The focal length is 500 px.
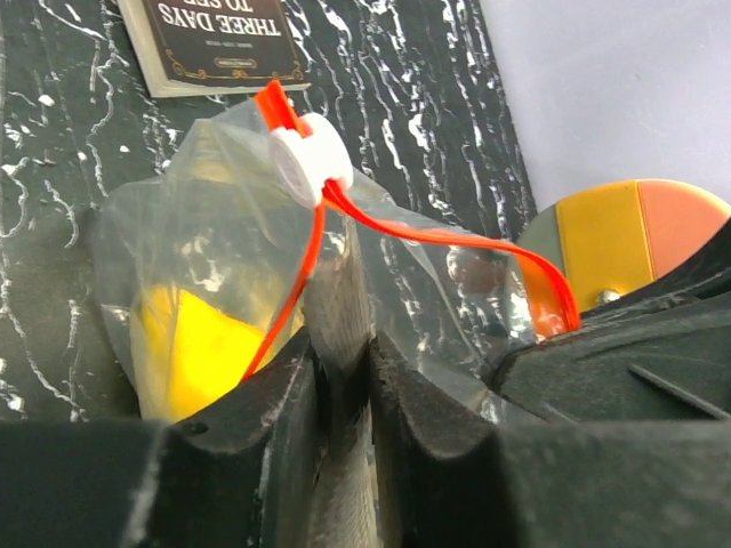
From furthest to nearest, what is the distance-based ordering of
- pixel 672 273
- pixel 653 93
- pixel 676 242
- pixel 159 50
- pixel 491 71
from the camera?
pixel 491 71 → pixel 653 93 → pixel 676 242 → pixel 159 50 → pixel 672 273

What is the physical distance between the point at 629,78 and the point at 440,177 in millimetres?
314

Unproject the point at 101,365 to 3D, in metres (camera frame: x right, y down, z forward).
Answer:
(-0.153, 0.053, 0.279)

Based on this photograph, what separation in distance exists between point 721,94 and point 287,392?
0.70 m

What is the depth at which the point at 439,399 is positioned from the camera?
9.2 cm

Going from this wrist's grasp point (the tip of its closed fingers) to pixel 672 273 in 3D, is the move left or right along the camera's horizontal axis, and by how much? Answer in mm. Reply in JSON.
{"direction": "right", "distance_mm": 106}

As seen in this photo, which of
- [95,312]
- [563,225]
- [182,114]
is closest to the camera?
[95,312]

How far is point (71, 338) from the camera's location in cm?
27.1

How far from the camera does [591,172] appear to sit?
0.70 m

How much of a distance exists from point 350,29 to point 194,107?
216 mm

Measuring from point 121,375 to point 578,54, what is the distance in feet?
2.27

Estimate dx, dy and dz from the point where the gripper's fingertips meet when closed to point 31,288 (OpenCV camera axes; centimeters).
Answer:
(-17.6, -1.2, 11.2)

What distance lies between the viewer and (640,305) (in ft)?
0.48

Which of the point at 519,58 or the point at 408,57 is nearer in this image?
the point at 408,57

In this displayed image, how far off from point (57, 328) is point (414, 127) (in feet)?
1.31

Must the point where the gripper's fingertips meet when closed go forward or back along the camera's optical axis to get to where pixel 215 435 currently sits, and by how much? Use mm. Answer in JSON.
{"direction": "back", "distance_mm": 77}

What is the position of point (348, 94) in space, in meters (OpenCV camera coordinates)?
(-0.016, -0.172, 0.473)

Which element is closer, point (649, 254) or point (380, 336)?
point (380, 336)

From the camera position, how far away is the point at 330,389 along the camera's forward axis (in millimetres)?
118

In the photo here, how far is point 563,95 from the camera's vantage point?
0.71 meters

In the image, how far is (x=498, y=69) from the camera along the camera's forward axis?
0.71 metres

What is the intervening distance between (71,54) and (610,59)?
0.64m

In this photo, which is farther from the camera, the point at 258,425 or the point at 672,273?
the point at 672,273

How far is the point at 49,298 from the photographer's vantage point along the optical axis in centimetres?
26.6

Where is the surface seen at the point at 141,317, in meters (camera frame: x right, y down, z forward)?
(-0.137, 0.027, 0.297)

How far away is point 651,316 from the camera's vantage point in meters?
0.14

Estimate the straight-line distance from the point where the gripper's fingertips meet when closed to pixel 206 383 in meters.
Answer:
0.15
